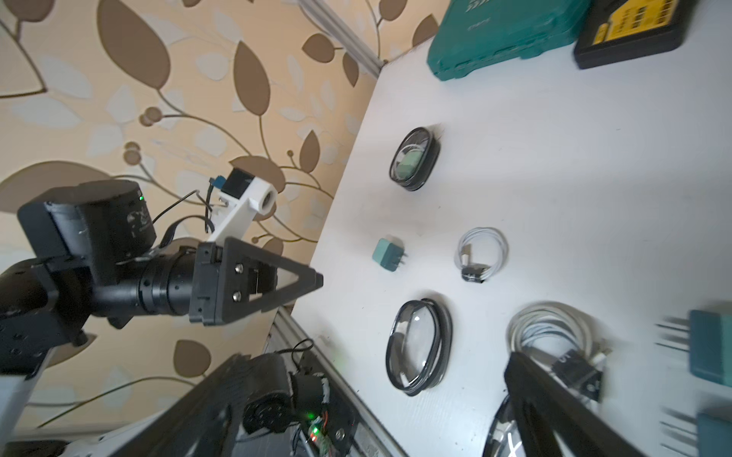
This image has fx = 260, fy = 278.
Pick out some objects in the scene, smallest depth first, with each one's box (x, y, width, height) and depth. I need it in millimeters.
coiled white cable: [506, 304, 88, 56], 255 mm
black and yellow box: [574, 0, 121, 69], 274 mm
coiled white cable: [454, 227, 54, 54], 325 mm
green plastic case: [427, 0, 164, 80], 401 mm
teal power adapter: [372, 238, 32, 34], 427 mm

